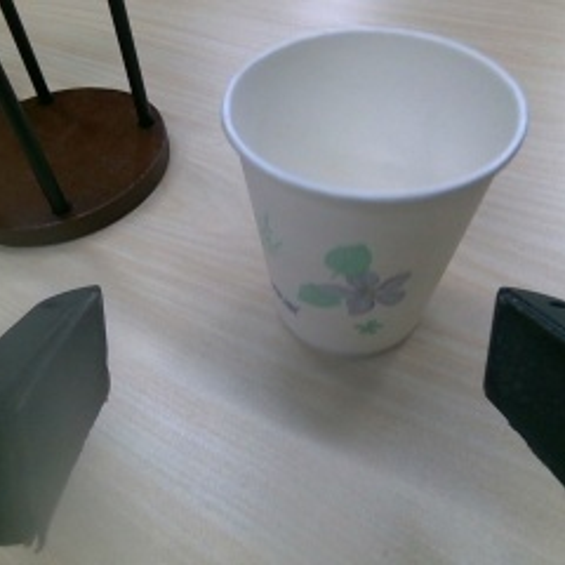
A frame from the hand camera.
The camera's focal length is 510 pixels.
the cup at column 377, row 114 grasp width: 6.7 cm
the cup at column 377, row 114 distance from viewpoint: 15.5 cm
